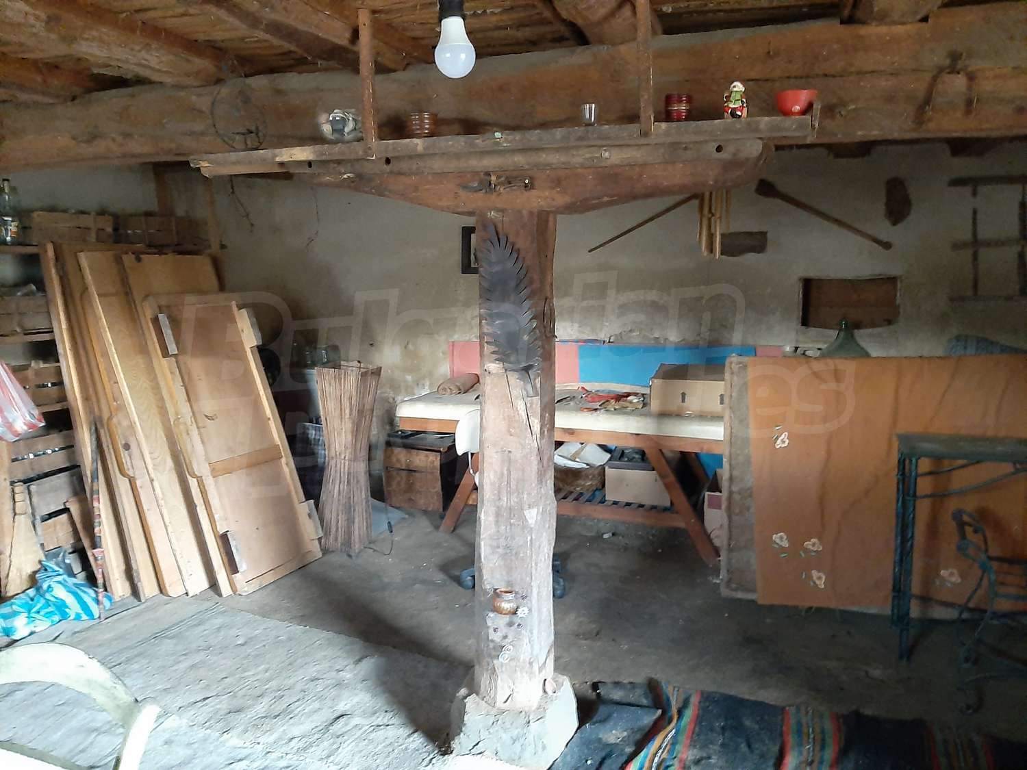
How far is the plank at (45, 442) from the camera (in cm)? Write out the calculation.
Edges: (10, 452), (73, 436)
Real size ≈ 31.1 cm
Size in the image = √((73 − 10)² + (452 − 436)²) = 65 px
Focal length ≈ 770 px
Distance from the camera = focal length × real size ÷ size in the image = 770 × 31.1 ÷ 65 = 368.4 cm
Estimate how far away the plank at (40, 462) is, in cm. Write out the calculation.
Edges: (10, 472), (75, 458)
Real size ≈ 32.1 cm
Size in the image = √((75 − 10)² + (472 − 458)²) = 66 px
Distance from the camera = focal length × real size ÷ size in the image = 770 × 32.1 ÷ 66 = 374.5 cm
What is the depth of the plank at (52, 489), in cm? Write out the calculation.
Edges: (29, 502), (83, 483)
Real size ≈ 28.1 cm
Size in the image = √((83 − 29)² + (502 − 483)²) = 57 px
Distance from the camera = focal length × real size ÷ size in the image = 770 × 28.1 ÷ 57 = 379.6 cm
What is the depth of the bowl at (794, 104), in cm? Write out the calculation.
Edges: (776, 100), (815, 100)
Real size ≈ 10.1 cm
Size in the image = 815 − 776 = 39 px
Distance from the camera = focal length × real size ÷ size in the image = 770 × 10.1 ÷ 39 = 199.4 cm
